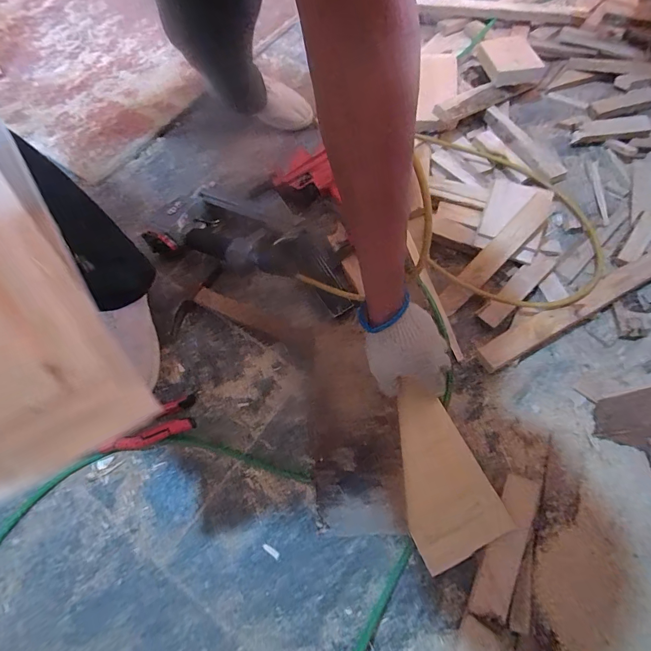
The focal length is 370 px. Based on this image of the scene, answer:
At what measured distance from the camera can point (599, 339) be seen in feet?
1.908

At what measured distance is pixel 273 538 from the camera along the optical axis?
476 mm

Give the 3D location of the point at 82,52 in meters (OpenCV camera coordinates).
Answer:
(-0.552, -0.621, 0.835)

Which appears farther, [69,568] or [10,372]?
[69,568]

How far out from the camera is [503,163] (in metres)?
0.709

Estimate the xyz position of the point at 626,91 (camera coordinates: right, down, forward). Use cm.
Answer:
(66.2, -51.3, 80.8)

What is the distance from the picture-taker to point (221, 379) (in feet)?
1.847

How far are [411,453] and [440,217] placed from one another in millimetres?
408

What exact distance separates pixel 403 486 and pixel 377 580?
0.115 m

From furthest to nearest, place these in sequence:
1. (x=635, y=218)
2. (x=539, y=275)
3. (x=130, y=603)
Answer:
(x=635, y=218) → (x=539, y=275) → (x=130, y=603)

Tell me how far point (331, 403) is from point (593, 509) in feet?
1.141

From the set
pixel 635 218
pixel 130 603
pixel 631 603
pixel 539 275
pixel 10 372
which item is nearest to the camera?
pixel 10 372

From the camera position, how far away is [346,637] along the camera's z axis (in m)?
0.433

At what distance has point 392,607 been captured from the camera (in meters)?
0.446

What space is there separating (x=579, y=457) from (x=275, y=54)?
3.310ft

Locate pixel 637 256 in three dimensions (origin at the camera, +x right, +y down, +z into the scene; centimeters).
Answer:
(53.1, -11.7, 62.6)

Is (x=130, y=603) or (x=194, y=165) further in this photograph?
(x=194, y=165)

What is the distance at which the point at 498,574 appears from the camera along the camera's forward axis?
1.455ft

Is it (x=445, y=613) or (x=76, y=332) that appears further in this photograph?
(x=445, y=613)

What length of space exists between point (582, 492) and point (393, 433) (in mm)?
244

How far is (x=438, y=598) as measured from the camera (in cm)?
44.5

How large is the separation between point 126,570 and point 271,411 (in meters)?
0.264

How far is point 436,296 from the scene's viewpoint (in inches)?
23.05
